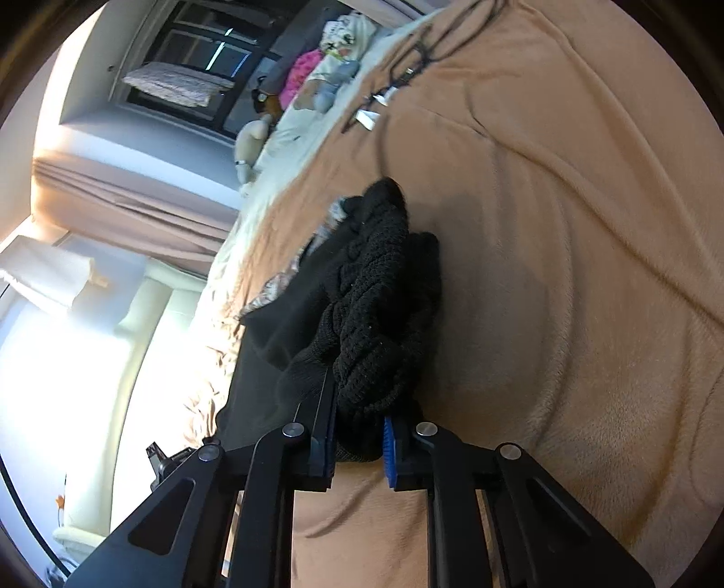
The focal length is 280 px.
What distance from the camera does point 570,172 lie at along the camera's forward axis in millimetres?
101

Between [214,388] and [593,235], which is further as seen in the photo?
[214,388]

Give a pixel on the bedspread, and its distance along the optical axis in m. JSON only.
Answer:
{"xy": [566, 226], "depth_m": 0.100}

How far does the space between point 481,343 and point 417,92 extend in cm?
29.6

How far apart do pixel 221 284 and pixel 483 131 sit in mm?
1083

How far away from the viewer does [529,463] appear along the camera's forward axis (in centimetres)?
6.0

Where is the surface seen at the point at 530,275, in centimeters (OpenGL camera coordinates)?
(7.4, 1.4, -11.1)

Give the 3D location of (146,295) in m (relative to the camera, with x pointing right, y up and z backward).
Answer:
(-1.289, 0.067, -1.326)

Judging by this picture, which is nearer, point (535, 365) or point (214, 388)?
point (535, 365)

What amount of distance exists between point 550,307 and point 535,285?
0.52 inches

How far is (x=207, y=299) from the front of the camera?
3.527 ft

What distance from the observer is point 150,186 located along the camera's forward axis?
1.149m

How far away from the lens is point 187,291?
5.022ft

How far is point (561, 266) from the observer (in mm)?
99

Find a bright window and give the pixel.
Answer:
(54, 362)

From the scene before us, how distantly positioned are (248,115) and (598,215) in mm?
2367

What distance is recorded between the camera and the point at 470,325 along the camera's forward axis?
0.133 meters

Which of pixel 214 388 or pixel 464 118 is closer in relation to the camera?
pixel 464 118

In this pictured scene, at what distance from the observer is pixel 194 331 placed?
3.291 feet
